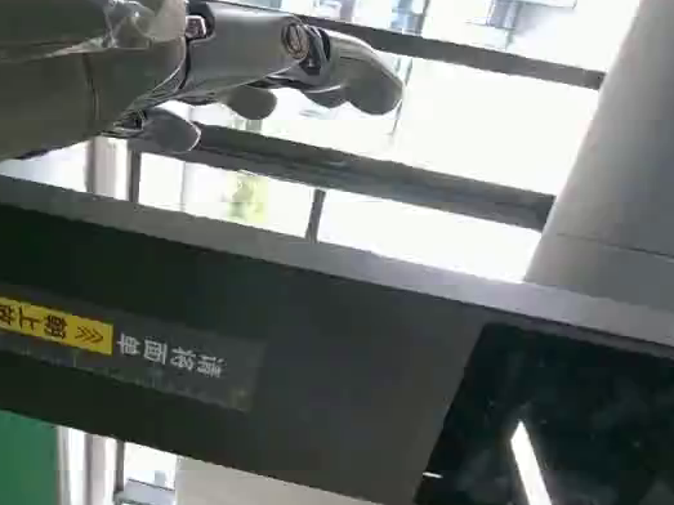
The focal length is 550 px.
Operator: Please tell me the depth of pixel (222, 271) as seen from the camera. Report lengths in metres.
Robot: 0.273
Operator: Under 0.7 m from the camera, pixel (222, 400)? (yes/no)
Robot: yes
